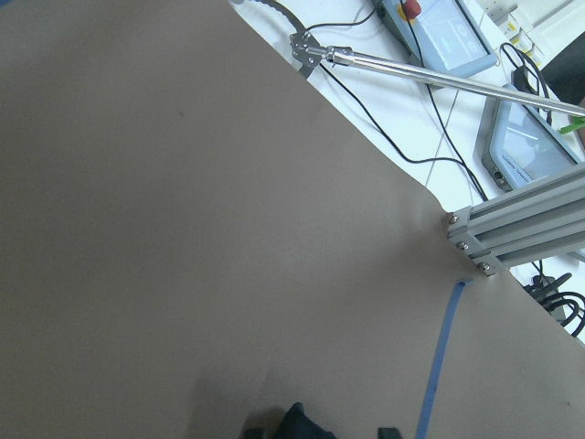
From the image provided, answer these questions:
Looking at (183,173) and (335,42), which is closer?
(183,173)

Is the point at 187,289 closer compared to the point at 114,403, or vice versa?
the point at 114,403

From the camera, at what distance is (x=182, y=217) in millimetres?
271

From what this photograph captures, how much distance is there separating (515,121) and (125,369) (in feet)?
2.513

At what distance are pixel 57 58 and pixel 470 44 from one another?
0.694 m

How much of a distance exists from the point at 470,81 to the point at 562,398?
449 millimetres

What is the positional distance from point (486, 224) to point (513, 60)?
703mm

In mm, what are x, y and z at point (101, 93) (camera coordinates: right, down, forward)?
(-121, -81, 269)

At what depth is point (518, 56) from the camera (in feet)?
3.060

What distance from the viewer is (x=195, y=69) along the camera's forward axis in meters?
0.314

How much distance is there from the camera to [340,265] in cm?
32.8

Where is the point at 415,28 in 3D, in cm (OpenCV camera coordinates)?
(19.1, -30.1, 66.1)

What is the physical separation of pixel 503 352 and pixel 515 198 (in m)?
0.148

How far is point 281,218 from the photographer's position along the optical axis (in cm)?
31.2

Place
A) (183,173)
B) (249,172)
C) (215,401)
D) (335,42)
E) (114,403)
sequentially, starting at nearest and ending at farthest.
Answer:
1. (114,403)
2. (215,401)
3. (183,173)
4. (249,172)
5. (335,42)

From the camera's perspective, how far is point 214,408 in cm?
24.4

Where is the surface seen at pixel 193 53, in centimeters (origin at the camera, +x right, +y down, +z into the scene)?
(-7.4, -12.6, 31.8)

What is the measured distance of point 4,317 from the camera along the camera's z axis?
0.672 feet

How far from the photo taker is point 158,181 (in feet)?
0.887

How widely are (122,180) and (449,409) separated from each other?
0.299 m

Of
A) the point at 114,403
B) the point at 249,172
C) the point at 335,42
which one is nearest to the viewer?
the point at 114,403

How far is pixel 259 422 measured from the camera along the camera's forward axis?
254mm

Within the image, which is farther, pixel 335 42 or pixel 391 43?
pixel 391 43
